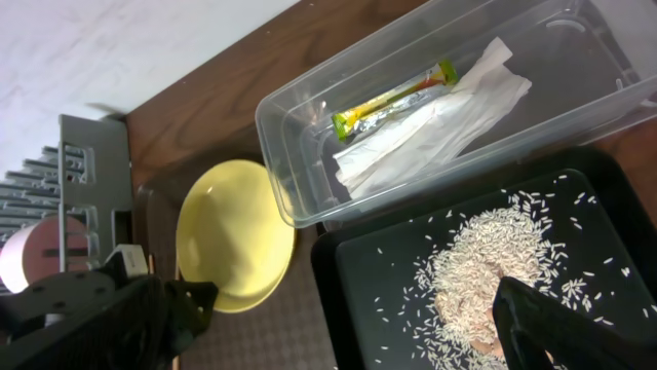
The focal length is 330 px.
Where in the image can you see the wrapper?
(395,98)

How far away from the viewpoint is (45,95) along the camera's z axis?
0.490 metres

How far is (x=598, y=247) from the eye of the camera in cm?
27.6

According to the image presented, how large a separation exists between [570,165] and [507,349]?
26.9 cm

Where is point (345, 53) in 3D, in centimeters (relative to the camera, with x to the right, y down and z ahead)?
(1.9, -12.5, 32.0)

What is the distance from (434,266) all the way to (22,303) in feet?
1.068

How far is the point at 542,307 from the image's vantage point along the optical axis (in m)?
0.079

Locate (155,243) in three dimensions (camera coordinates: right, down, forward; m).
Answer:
(-0.252, 0.088, 0.491)

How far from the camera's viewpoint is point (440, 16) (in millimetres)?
322

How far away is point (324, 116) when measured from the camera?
1.276 feet

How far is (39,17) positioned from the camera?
385mm

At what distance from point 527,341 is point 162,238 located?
0.497 meters

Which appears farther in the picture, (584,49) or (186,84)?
(186,84)

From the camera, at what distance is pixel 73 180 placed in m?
0.472

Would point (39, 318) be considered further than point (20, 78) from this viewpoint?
No

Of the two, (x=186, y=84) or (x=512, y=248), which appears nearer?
(x=512, y=248)

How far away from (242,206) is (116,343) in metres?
0.370

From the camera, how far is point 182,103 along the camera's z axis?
0.522 meters

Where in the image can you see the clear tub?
(279, 113)
